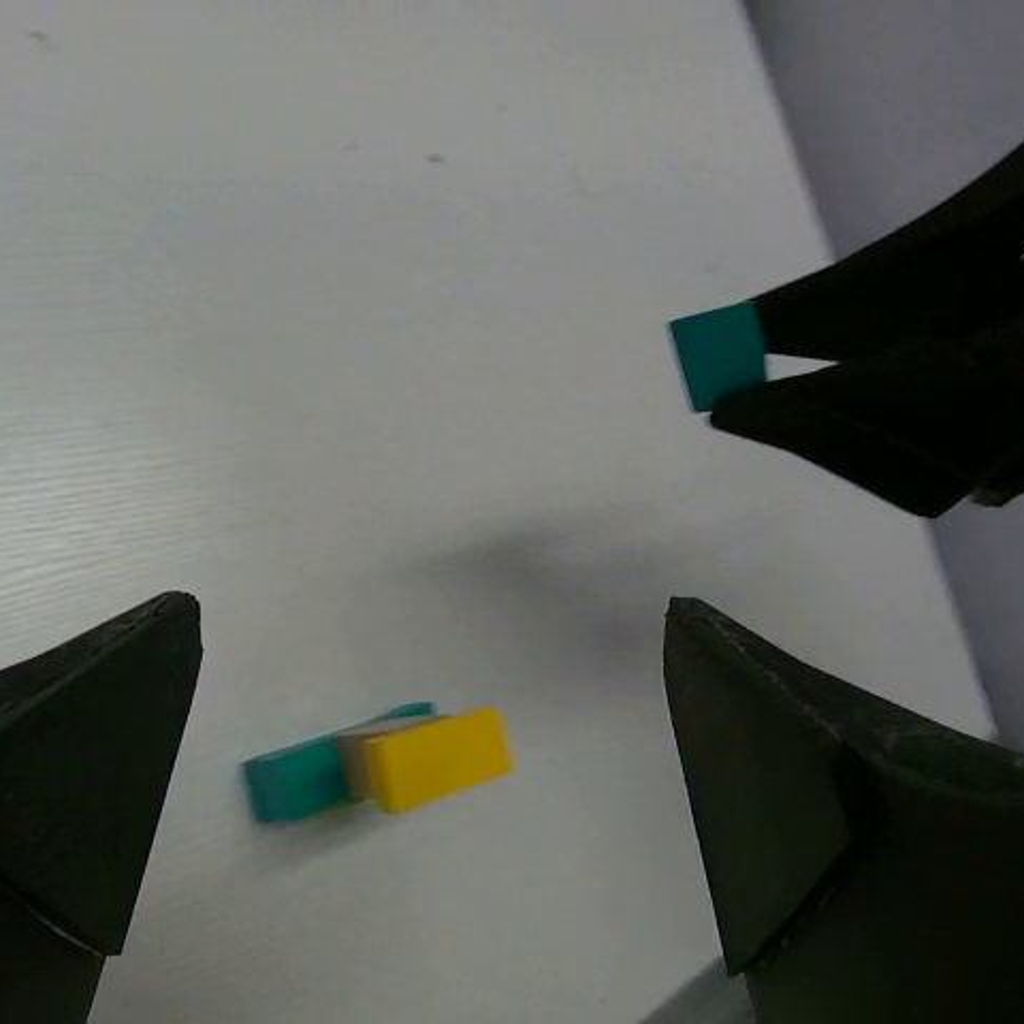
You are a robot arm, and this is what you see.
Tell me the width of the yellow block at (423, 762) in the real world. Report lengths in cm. 2.6 cm
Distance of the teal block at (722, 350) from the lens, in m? 0.264 m
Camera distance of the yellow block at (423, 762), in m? 0.286 m
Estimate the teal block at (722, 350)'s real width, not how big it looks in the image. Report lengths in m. 0.027 m
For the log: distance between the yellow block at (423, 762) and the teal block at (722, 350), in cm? 16.8 cm
